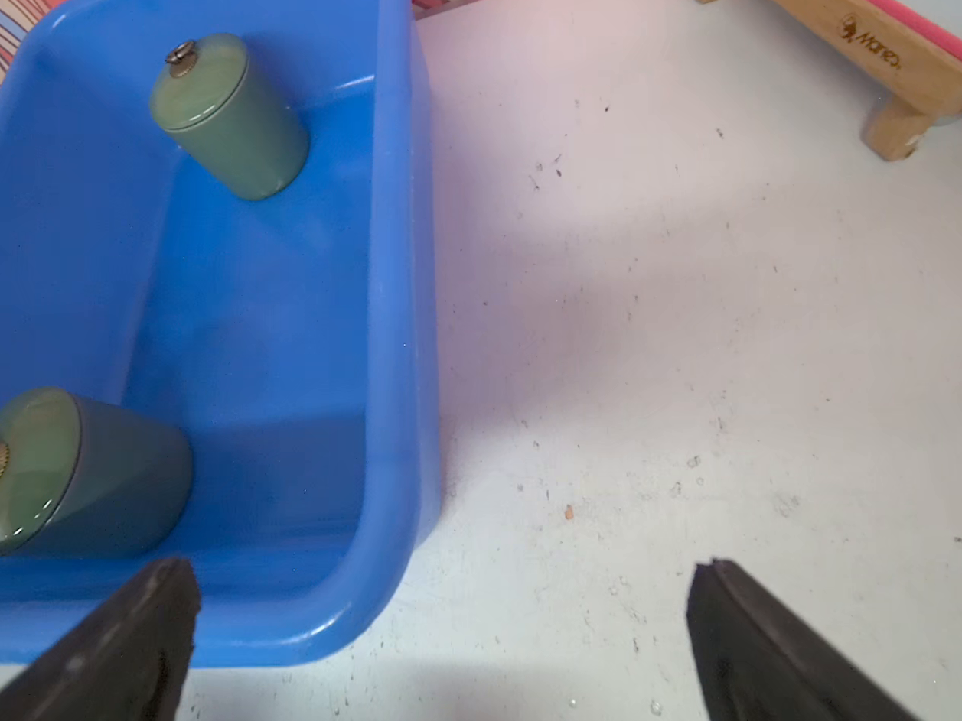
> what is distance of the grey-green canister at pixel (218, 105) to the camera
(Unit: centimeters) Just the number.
35
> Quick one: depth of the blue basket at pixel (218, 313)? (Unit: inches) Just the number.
15
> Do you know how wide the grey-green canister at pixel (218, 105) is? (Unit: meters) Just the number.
0.07
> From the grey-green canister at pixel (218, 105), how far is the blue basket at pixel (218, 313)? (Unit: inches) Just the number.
5
